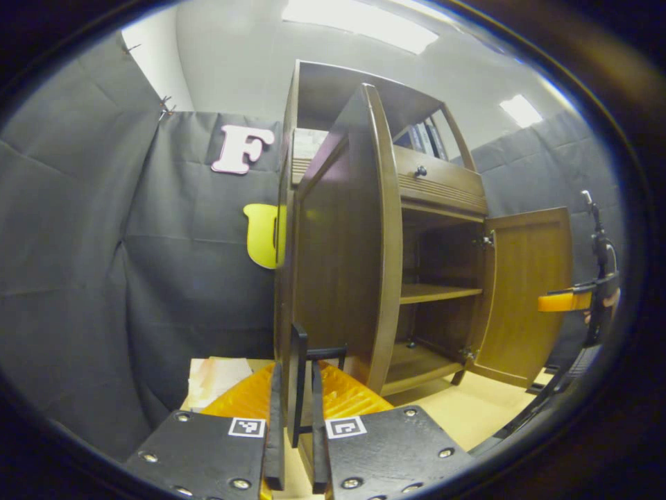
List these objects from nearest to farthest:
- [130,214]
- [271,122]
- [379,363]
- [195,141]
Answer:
[379,363], [130,214], [195,141], [271,122]

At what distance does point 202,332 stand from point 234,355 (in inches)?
3.82

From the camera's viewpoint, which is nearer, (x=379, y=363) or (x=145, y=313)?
(x=379, y=363)

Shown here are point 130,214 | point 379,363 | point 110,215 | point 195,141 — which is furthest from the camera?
point 195,141

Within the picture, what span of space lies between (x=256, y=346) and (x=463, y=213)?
1.684ft

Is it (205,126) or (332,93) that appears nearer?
(332,93)

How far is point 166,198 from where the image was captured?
0.387m

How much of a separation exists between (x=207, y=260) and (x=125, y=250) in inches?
8.23

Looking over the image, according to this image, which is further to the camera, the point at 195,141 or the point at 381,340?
the point at 195,141

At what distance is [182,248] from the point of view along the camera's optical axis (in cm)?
40.0

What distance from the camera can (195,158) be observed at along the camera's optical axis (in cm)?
42.8

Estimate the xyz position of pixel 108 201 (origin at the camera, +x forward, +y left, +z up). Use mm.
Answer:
(268, 456, 121)

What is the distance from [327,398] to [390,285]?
0.245 feet

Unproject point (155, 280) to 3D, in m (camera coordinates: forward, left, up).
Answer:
(0.363, 0.382, -0.076)

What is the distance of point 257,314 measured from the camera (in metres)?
0.461

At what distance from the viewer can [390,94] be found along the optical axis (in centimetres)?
34.6

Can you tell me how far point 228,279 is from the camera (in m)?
0.441

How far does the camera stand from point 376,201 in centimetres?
12.1

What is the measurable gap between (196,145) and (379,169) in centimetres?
54.5

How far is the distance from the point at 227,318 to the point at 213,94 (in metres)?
1.442

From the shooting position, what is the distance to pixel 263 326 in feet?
1.521

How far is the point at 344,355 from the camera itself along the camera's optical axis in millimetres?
137

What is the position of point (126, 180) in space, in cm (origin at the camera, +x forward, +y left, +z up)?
(30.9, 45.1, 18.4)
